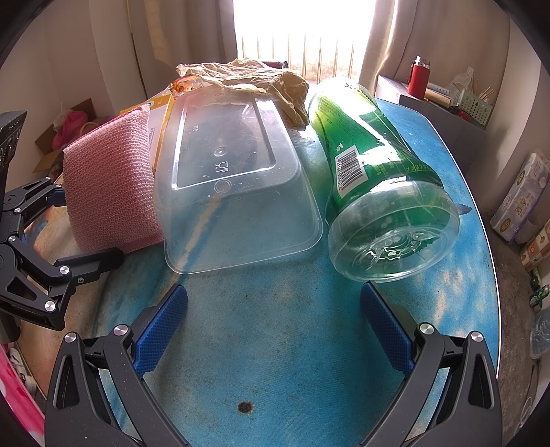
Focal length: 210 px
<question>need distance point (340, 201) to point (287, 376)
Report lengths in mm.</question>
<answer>90</answer>
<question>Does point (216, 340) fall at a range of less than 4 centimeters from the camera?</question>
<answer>no</answer>
